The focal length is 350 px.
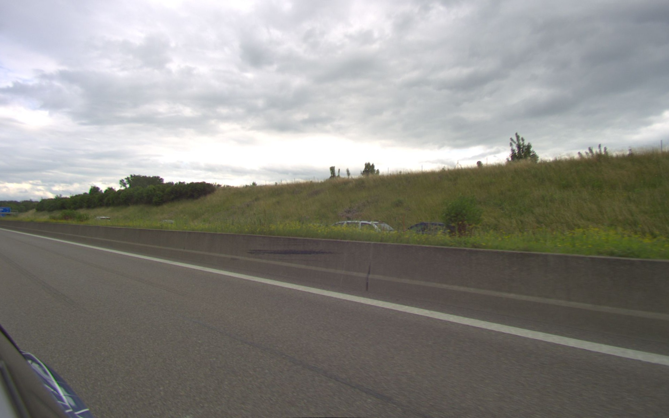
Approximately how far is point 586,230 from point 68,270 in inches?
500

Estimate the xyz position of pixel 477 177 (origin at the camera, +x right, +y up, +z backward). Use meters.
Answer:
(17.82, 3.55, -41.92)

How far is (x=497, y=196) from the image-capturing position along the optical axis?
36719mm

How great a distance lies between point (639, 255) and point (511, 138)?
5132cm

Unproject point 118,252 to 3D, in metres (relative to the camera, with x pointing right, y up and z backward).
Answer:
(-8.53, -1.77, -14.11)

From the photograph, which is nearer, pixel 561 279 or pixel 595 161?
pixel 561 279

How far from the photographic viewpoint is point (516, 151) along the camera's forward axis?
160 feet

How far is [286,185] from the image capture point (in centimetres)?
6891

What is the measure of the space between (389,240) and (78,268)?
9.00 metres

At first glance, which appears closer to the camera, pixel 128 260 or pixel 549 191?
pixel 128 260

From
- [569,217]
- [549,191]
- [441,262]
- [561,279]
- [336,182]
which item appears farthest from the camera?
[336,182]

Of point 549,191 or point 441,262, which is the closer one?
point 441,262

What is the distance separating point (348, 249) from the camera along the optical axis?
7.06 m

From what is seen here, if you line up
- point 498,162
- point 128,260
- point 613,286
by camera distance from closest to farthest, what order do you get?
1. point 613,286
2. point 128,260
3. point 498,162

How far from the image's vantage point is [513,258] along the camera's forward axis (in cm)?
508

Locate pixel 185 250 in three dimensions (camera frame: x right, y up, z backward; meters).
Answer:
(-4.77, -1.39, -11.53)

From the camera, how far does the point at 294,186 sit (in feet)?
216

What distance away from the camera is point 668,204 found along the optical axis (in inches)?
1050

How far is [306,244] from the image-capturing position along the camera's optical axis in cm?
792

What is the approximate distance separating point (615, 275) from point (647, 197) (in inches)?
1272

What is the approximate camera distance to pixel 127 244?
15040mm

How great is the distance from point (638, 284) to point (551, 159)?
40483mm

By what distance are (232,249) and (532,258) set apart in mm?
7382
